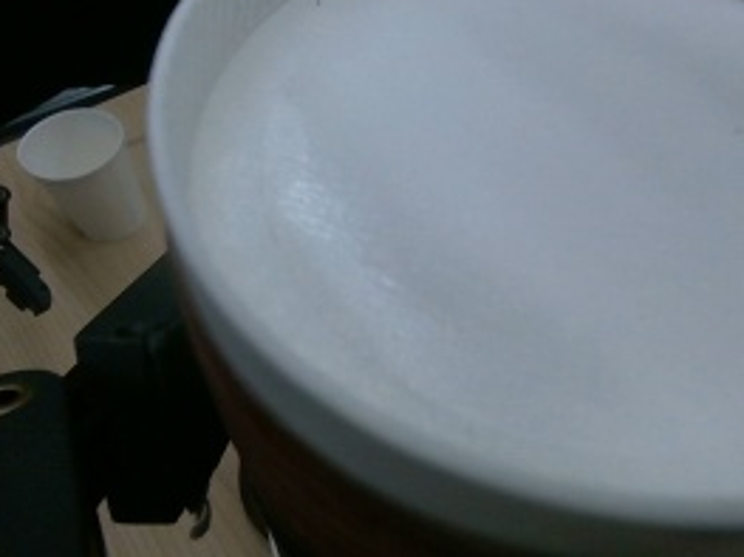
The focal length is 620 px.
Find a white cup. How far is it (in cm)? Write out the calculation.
Position in the image: (74, 156)
Edge pixels: (58, 202), (123, 143)
Size in the image = sqrt((123 - 58)^2 + (202 - 143)^2) = 88 px
Physical size ≈ 6.5 cm
Depth = focal length * physical size / size in the image = 620 * 6.5 / 88 = 45.8 cm
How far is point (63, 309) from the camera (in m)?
0.469
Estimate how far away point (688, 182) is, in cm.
8.8
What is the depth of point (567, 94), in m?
0.095
